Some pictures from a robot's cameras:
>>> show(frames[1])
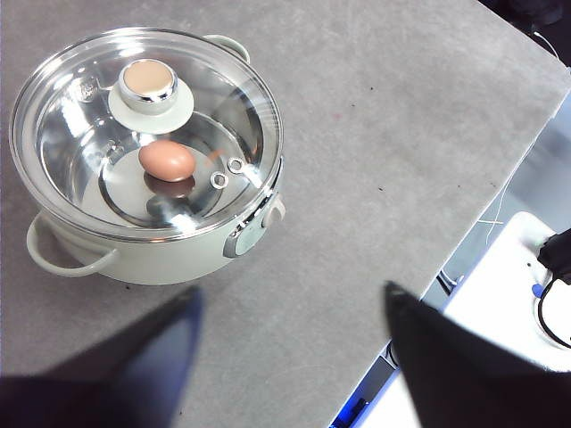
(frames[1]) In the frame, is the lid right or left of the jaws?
Left.
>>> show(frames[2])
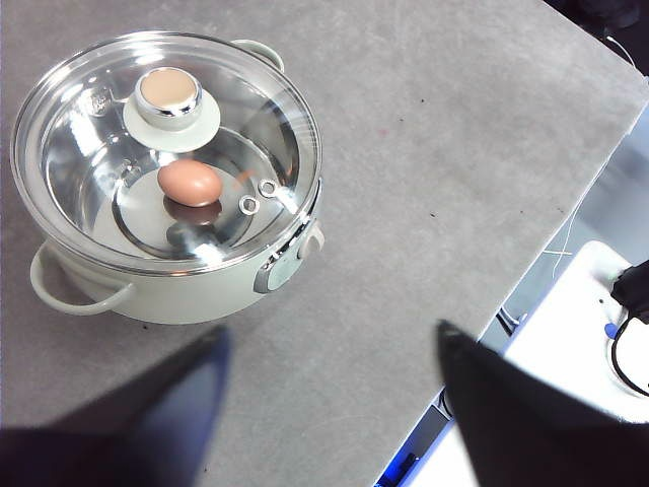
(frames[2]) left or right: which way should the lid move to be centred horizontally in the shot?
Right.
